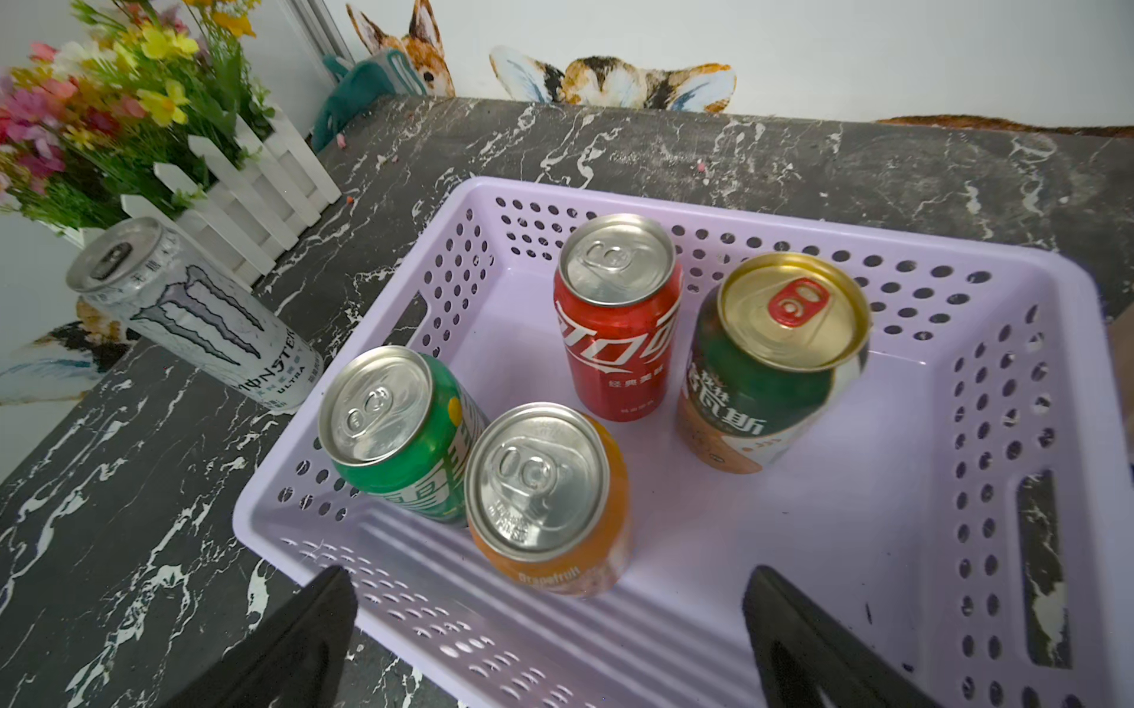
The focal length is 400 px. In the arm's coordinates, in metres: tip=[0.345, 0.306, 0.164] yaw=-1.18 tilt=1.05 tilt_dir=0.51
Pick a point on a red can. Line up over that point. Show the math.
Red can: at (620, 271)
Where the gripper would land: (604, 616)
Gap right in the image ~ 0.025 m
Gap up in the image ~ 0.125 m
Image right, in the arm's axes = (cos(yaw), sin(yaw)) = (cos(-1.18), sin(-1.18)) = (0.381, -0.925)
Image up, in the arm's axes = (-sin(yaw), cos(yaw)) = (0.925, 0.381)
Move = gap right * image right + gap up * image up = 0.025 * (0.381, -0.925) + 0.125 * (0.925, 0.381) = (0.125, 0.024) m
Goal = tip + move = (0.345, 0.306) + (0.125, 0.024) = (0.470, 0.330) m
Distance to move = sqrt(0.125**2 + 0.024**2) = 0.127 m
Already lined up (within 0.02 m)? 0.127 >= 0.02, so no
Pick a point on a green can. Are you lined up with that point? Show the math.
Green can: at (403, 423)
Where the gripper would land: (604, 616)
Gap right in the image ~ -0.072 m
Gap up in the image ~ 0.061 m
Image right, in the arm's axes = (cos(yaw), sin(yaw)) = (cos(-1.18), sin(-1.18)) = (0.381, -0.925)
Image up, in the arm's axes = (-sin(yaw), cos(yaw)) = (0.925, 0.381)
Move = gap right * image right + gap up * image up = -0.072 * (0.381, -0.925) + 0.061 * (0.925, 0.381) = (0.029, 0.090) m
Goal = tip + move = (0.345, 0.306) + (0.029, 0.090) = (0.374, 0.396) m
Distance to move = sqrt(0.029**2 + 0.090**2) = 0.095 m
Lined up (within 0.02 m)? 0.095 >= 0.02, so no
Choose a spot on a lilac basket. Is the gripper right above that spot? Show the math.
Lilac basket: at (966, 446)
Where the gripper would land: (604, 616)
Gap right in the image ~ 0.188 m
Gap up in the image ~ 0.068 m
Image right, in the arm's axes = (cos(yaw), sin(yaw)) = (cos(-1.18), sin(-1.18)) = (0.381, -0.925)
Image up, in the arm's axes = (-sin(yaw), cos(yaw)) = (0.925, 0.381)
Move = gap right * image right + gap up * image up = 0.188 * (0.381, -0.925) + 0.068 * (0.925, 0.381) = (0.135, -0.148) m
Goal = tip + move = (0.345, 0.306) + (0.135, -0.148) = (0.480, 0.158) m
Distance to move = sqrt(0.135**2 + (-0.148)**2) = 0.200 m
Lined up (within 0.02 m)? 0.200 >= 0.02, so no
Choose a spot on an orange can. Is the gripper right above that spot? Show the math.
Orange can: at (545, 473)
Where the gripper would land: (604, 616)
Gap right in the image ~ -0.009 m
Gap up in the image ~ 0.037 m
Image right, in the arm's axes = (cos(yaw), sin(yaw)) = (cos(-1.18), sin(-1.18)) = (0.381, -0.925)
Image up, in the arm's axes = (-sin(yaw), cos(yaw)) = (0.925, 0.381)
Move = gap right * image right + gap up * image up = -0.009 * (0.381, -0.925) + 0.037 * (0.925, 0.381) = (0.031, 0.022) m
Goal = tip + move = (0.345, 0.306) + (0.031, 0.022) = (0.376, 0.328) m
Distance to move = sqrt(0.031**2 + 0.022**2) = 0.038 m
Lined up (within 0.02 m)? 0.038 >= 0.02, so no
